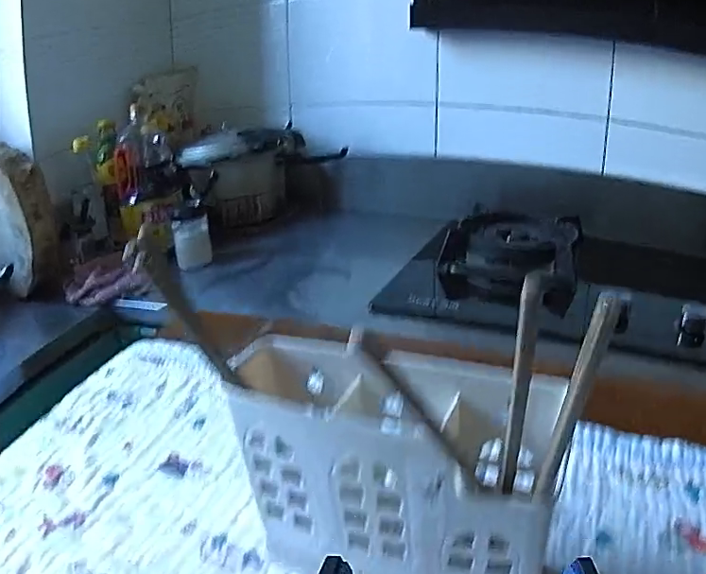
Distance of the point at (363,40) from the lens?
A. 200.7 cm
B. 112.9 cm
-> B
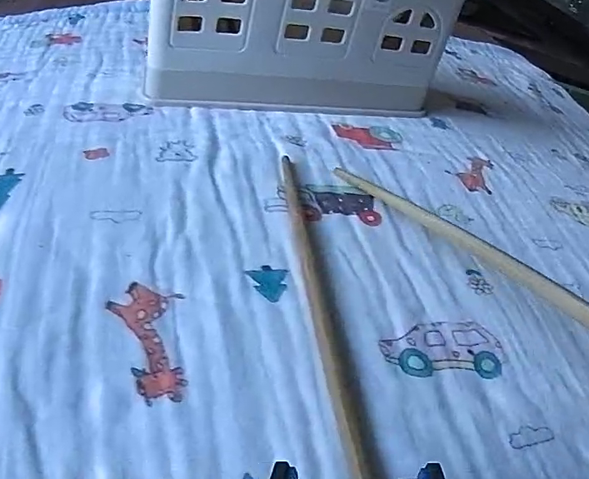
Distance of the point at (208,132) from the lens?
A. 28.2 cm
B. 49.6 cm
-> A
